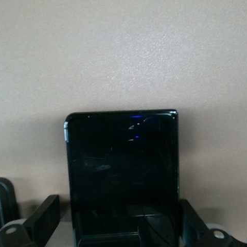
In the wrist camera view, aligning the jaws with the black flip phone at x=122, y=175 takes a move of 0.005 m right and 0.036 m up.
